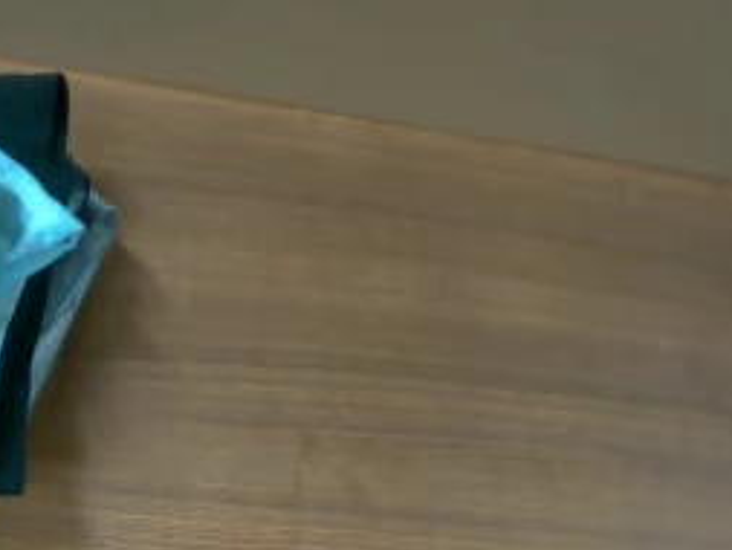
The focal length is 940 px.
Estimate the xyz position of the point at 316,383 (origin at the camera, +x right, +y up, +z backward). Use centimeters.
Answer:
(-3.3, -7.1, -60.3)

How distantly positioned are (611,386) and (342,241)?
214mm

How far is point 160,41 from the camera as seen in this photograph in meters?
0.686

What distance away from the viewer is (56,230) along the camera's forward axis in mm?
481

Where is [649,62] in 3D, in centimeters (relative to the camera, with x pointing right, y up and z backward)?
(20.4, 15.3, -71.7)

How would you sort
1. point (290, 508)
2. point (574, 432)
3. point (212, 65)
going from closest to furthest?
point (290, 508), point (574, 432), point (212, 65)

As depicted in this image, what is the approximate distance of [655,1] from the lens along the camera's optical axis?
67.3 centimetres

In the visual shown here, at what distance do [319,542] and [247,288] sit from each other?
18.2cm

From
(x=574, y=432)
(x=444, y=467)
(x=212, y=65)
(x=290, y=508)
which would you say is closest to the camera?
(x=290, y=508)

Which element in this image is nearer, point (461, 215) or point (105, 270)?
point (105, 270)

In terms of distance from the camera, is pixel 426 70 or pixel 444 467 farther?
pixel 426 70

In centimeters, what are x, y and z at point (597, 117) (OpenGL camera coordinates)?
(17.9, 12.1, -76.4)

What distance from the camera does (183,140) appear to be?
2.267 ft

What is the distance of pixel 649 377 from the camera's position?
0.682 meters

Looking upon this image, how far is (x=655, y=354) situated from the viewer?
69.6 cm

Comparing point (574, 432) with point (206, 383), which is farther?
point (574, 432)

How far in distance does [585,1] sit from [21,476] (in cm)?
48.2

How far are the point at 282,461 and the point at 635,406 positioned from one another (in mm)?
258

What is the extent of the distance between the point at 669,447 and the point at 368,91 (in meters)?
0.339

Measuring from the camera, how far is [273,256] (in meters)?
0.652

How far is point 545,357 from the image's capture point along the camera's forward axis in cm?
66.6

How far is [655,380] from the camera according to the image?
682 millimetres

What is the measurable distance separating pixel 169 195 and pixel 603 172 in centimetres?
35.6
